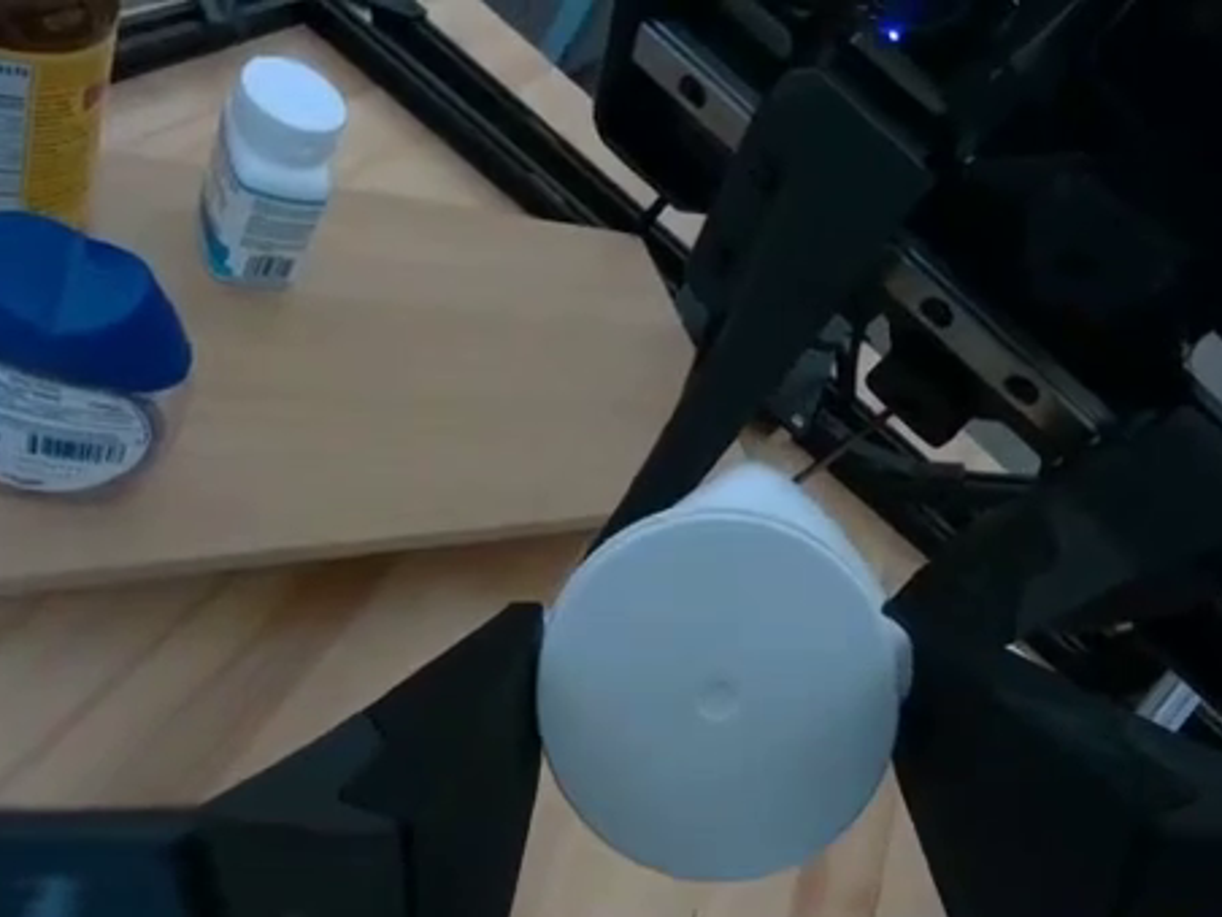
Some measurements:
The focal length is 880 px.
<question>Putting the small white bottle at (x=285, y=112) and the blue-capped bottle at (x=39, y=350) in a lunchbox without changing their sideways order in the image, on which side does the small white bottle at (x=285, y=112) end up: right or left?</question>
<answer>right</answer>
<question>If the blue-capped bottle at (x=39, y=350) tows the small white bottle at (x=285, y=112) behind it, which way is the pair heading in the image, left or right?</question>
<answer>left</answer>
